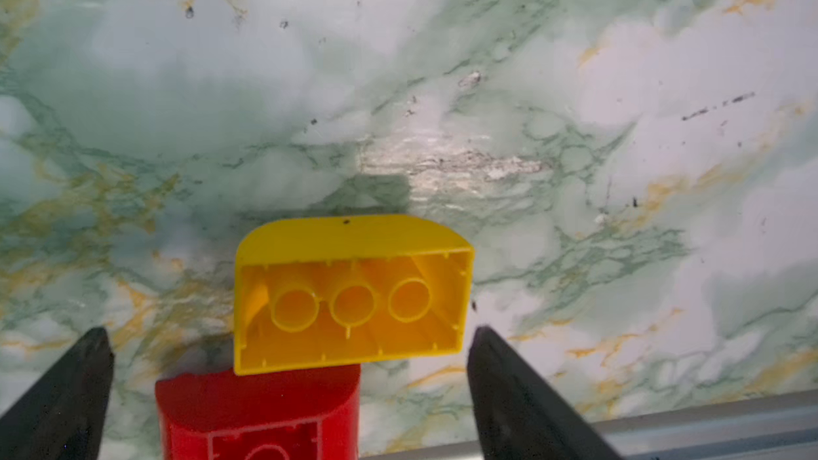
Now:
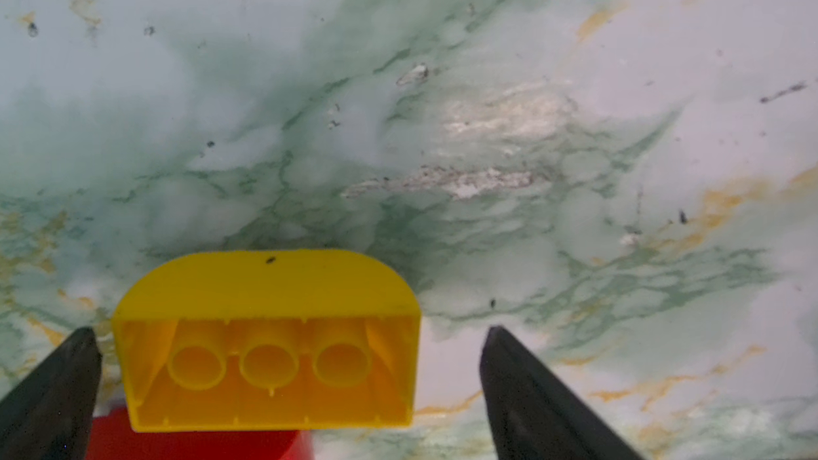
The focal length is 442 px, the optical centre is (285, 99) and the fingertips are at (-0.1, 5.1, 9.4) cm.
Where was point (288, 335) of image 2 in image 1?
[370, 277]
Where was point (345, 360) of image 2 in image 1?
[413, 297]
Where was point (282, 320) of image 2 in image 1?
[371, 262]
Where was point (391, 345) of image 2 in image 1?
[449, 282]
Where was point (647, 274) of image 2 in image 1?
[610, 247]
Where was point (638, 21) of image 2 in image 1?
[615, 55]
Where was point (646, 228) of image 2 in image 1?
[612, 210]
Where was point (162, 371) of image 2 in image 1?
[265, 316]
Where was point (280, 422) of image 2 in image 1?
[358, 356]
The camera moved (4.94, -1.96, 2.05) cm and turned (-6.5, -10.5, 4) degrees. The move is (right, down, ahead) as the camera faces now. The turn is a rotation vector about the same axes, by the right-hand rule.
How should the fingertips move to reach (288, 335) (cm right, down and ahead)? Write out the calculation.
In image 1: (370, 277)
Lens distortion: small
Corrected for the turn = (370, 277) rotated by (6.5, 10.5, -4) degrees = (464, 220)
Shift in x = 464 − 288 = 176 px
Pixels from centre = 464 − 285 = 179 px
Depth = (focal length × move right − pixels from centre × move ahead) / shift = (442 × 4.94 − 179 × 2.05) / 176 = (2183.48 − 366.95) / 176 = 1816.53 / 176 = 10.3 cm
Right of the camera ≈ 0.1 cm
Down from the camera ≈ 5.2 cm
Offset = (right, down, depth) − fingertips = (0.1, 5.2, 10.3) − (-0.1, 5.1, 9.4) = (0.2, 0.1, 0.9) cm
Between the fingers? maybe
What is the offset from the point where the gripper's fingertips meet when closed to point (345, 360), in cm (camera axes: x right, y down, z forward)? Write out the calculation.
In image 1: (413, 297)
Lens distortion: small
Corrected for the turn = (413, 297) rotated by (6.5, 10.5, -4) degrees = (512, 239)
Shift in x = 512 − 345 = 167 px
Pixels from centre = 512 − 285 = 227 px
Depth = (focal length × move right − pixels from centre × move ahead) / shift = (442 × 4.94 − 227 × 2.05) / 167 = (2183.48 − 465.35) / 167 = 1718.13 / 167 = 10.3 cm
Right of the camera ≈ 1.4 cm
Down from the camera ≈ 5.7 cm
Offset = (right, down, depth) − fingertips = (1.4, 5.7, 10.3) − (-0.1, 5.1, 9.4) = (1.5, 0.6, 0.9) cm
Between the fingers? yes
